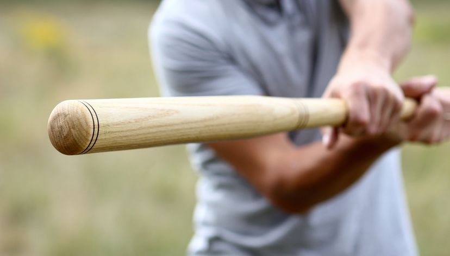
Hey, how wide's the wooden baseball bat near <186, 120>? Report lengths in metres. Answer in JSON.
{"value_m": 0.059}

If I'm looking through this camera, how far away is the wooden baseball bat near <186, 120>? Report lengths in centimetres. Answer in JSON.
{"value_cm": 123.1}

